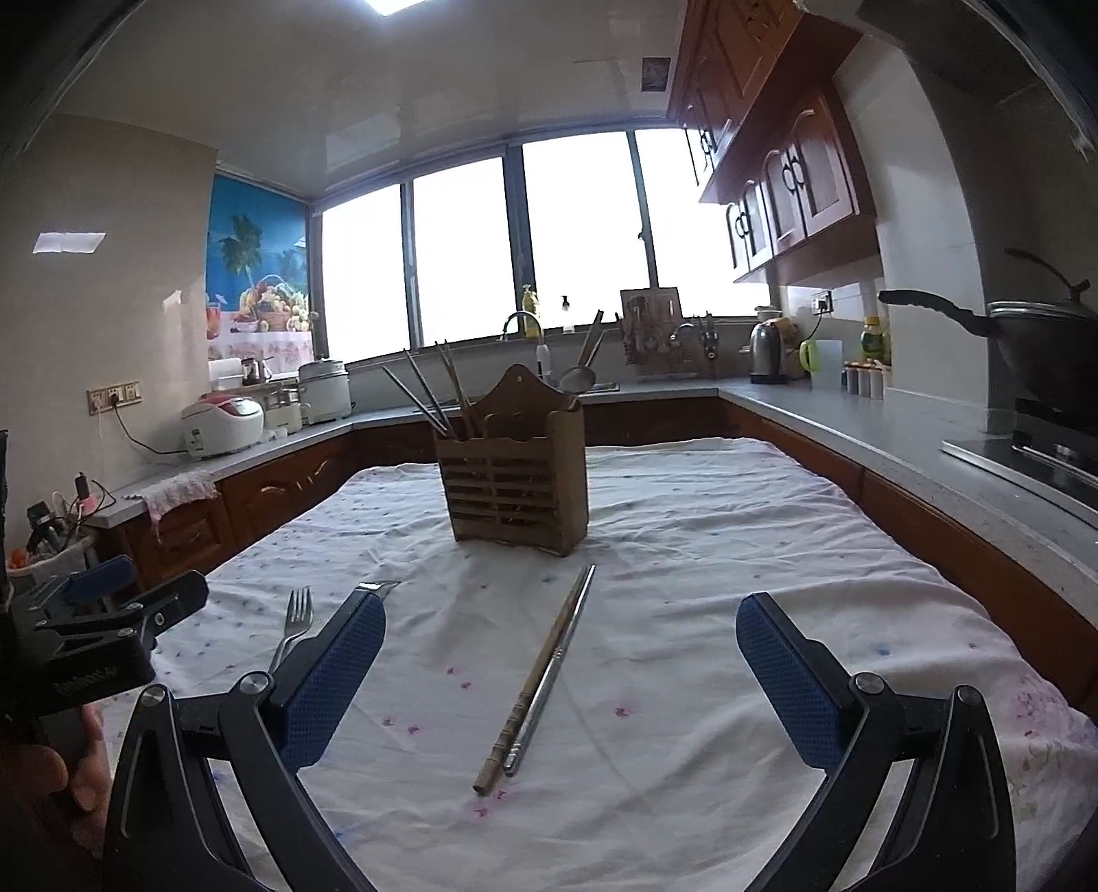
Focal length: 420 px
What is the depth value of the kettle @ (768, 351) (inches)?
Answer:
about 53.2 in
The kettle @ (768, 351) to the slatted wooden utensil holder @ (516, 484), how far (inches)?
Answer:
about 51.5 in
In this picture, how far from the camera is the wooden chopstick @ (501, 748) (inches)?
Answer:
about 7.2 in
